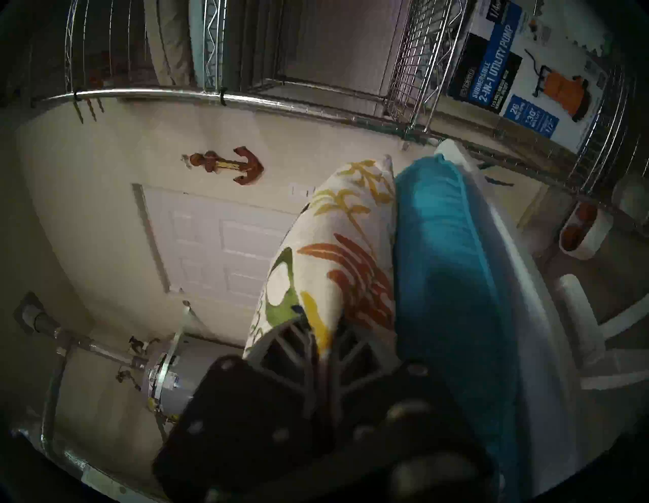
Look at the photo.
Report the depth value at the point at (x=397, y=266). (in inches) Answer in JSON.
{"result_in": 7.9}
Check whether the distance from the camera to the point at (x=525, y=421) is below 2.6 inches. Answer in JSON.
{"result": false}
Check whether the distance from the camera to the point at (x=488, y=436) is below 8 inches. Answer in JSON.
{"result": true}
